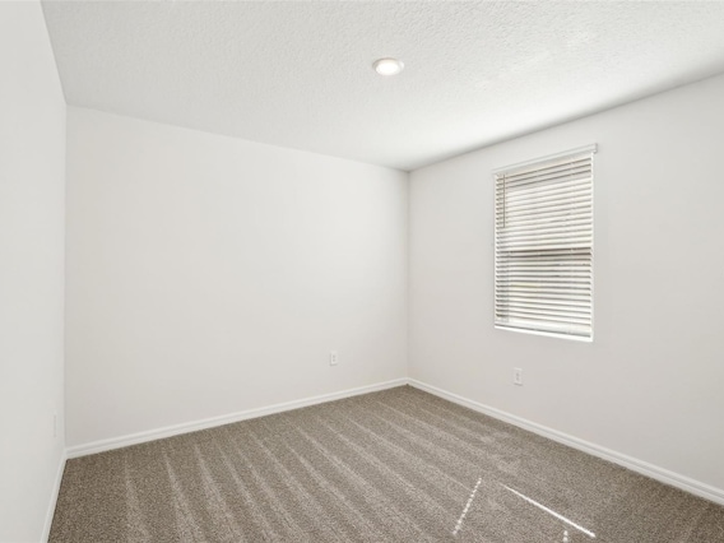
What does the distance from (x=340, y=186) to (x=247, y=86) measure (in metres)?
1.63

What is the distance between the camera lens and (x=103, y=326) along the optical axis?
2766 millimetres

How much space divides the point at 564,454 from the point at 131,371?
3.12 meters

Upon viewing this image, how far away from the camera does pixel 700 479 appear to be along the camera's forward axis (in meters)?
2.24

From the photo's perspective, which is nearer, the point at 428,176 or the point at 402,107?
the point at 402,107

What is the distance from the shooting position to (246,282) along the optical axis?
337 cm

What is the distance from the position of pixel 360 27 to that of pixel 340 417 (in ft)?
9.40

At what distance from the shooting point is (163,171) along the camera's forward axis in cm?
299

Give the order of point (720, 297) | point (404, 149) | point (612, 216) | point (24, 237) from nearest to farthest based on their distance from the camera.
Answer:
point (24, 237), point (720, 297), point (612, 216), point (404, 149)

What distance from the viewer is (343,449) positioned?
110 inches

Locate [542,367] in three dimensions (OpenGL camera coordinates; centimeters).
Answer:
(140, -75, -307)

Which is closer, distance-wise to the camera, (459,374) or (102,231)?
(102,231)

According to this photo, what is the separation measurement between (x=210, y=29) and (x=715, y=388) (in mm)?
3226

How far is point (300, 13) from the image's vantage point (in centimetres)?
172

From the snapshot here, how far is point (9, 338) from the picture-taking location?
128 cm

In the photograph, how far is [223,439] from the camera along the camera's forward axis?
9.71 ft

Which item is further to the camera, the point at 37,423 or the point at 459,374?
the point at 459,374

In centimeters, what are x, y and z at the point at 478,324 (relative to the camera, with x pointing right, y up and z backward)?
(106, -48, -358)

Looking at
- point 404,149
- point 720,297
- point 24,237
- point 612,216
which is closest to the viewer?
point 24,237

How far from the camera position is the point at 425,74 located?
2239 mm

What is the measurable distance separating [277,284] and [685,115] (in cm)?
311

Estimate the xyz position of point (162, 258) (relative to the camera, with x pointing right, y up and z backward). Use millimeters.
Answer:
(-1508, 101, -2992)

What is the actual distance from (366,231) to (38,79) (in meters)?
2.82
